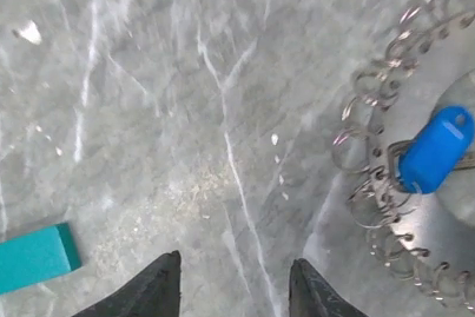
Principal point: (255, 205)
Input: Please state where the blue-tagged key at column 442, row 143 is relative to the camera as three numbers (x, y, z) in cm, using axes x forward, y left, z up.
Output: (24.4, -9.0, 3.0)
